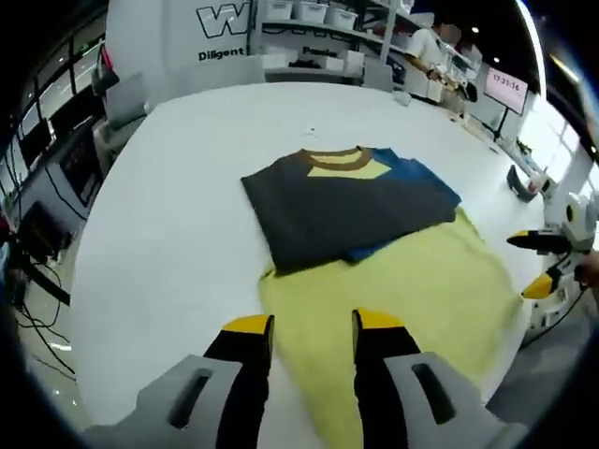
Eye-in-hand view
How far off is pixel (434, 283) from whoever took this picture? about 0.190 m
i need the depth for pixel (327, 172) about 0.293 m
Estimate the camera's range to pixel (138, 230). about 0.198 m
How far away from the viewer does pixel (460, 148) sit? about 0.545 m
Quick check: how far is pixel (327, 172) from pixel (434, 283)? about 0.217 m
